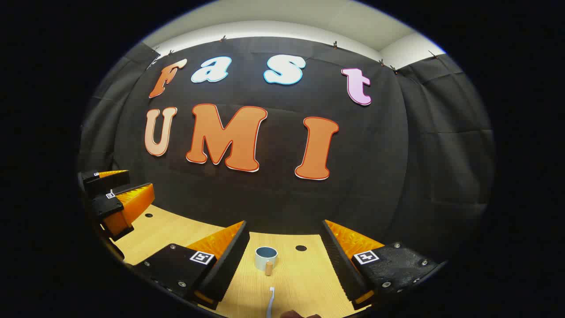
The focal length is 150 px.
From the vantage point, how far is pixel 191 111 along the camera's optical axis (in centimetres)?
52.9

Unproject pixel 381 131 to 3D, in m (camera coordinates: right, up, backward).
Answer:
(0.548, 0.196, -0.638)

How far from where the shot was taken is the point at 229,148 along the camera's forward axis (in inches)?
22.10

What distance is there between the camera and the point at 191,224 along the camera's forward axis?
0.569 meters

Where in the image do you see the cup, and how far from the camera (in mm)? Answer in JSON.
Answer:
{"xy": [266, 255], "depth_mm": 409}

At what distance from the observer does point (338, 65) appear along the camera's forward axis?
59.3 cm

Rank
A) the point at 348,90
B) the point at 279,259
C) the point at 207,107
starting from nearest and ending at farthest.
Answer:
the point at 279,259
the point at 207,107
the point at 348,90

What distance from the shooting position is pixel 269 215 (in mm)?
636

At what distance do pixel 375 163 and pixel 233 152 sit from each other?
0.712 meters

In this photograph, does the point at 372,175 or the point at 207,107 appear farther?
the point at 372,175

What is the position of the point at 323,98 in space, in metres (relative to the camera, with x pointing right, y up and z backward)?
(0.194, 0.347, -0.595)

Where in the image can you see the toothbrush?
(270, 304)

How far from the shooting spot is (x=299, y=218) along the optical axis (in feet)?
2.147

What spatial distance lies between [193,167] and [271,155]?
1.209 feet

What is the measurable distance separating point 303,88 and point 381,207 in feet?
2.885

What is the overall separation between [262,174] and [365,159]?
51.4 centimetres

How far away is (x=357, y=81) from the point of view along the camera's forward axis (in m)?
0.616

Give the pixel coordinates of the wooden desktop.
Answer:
(304,282)

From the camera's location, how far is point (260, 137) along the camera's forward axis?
572 millimetres
